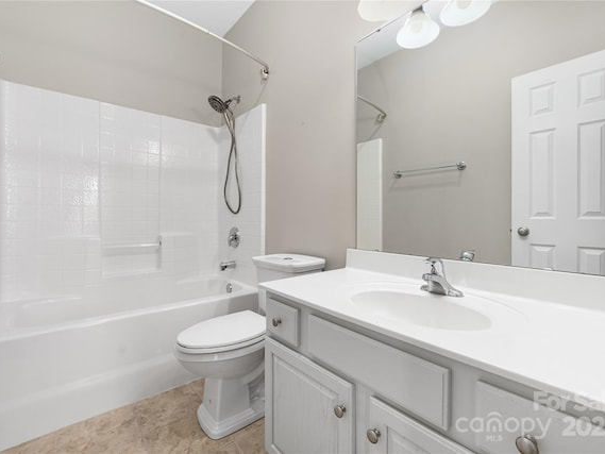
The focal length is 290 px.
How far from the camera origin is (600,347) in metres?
0.58

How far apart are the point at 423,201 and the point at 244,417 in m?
1.36

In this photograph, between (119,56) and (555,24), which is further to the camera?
(119,56)

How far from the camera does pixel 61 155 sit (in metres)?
1.95

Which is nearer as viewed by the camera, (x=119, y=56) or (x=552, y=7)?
(x=552, y=7)

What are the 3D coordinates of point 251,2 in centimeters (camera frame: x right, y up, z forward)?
(-39, 170, 217)

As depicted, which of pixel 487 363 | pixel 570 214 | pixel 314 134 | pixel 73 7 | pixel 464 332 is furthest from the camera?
pixel 73 7

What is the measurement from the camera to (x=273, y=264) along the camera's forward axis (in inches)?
60.1

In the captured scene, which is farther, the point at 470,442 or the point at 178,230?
the point at 178,230

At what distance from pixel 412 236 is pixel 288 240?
0.85 meters

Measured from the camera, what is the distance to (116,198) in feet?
7.07

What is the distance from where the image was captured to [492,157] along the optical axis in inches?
39.9

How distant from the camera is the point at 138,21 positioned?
225 centimetres

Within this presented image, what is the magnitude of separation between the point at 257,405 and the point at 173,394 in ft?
1.78

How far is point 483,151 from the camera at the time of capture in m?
1.04

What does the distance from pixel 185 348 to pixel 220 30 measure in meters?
2.57

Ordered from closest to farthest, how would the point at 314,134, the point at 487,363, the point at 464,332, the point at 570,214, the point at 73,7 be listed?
the point at 487,363 → the point at 464,332 → the point at 570,214 → the point at 314,134 → the point at 73,7

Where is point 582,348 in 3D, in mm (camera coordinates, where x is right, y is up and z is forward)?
(565, -245, 576)

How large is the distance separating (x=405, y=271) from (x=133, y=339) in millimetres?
1497

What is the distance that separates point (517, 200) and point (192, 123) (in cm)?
244

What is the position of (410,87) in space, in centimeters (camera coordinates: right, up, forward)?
(47, 60, 123)

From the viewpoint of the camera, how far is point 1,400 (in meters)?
1.27

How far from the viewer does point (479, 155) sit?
105 centimetres
